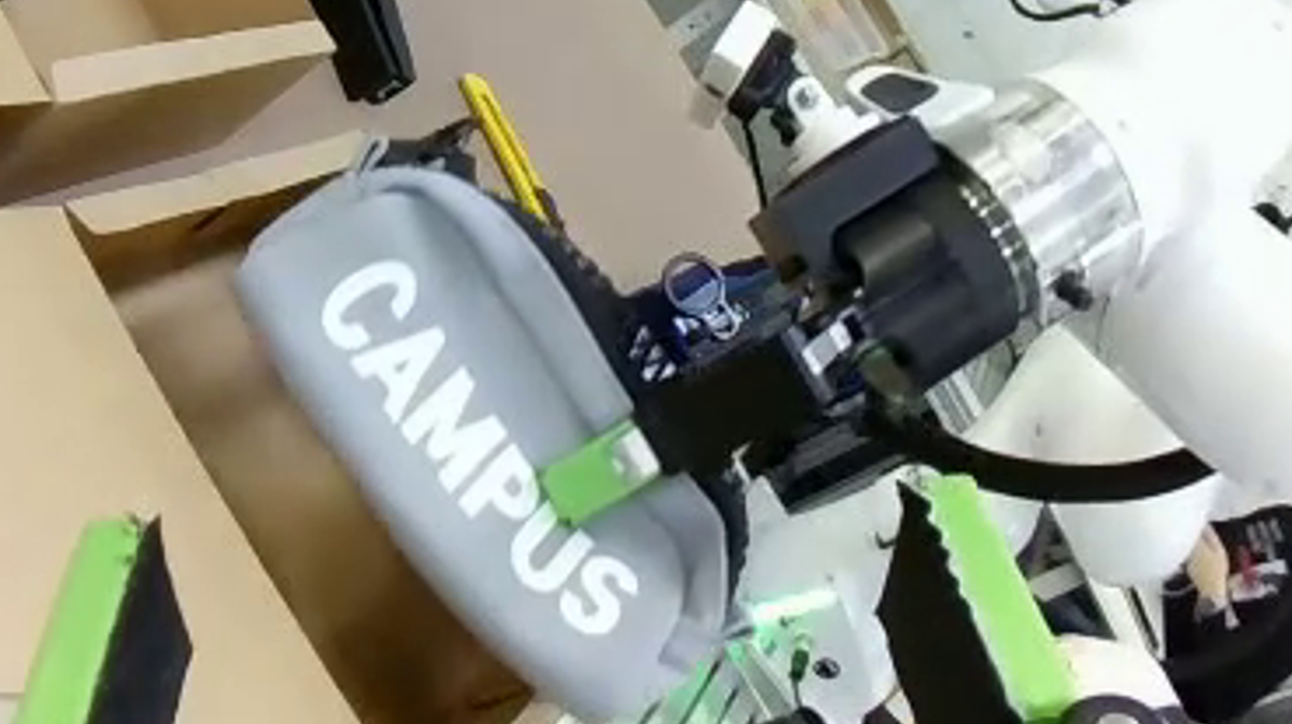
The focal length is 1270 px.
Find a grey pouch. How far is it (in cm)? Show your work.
Pixel: (421, 327)
Opposite edges: (326, 191), (671, 688)
Size in pixels = sqrt((671 - 326)^2 + (688 - 191)^2) = 605 px
Real size: about 20.8 cm
Distance = focal length * real size / size in pixels = 1270 * 20.8 / 605 = 43.7 cm
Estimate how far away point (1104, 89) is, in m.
0.426
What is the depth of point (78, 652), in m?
0.108
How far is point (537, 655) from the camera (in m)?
0.404
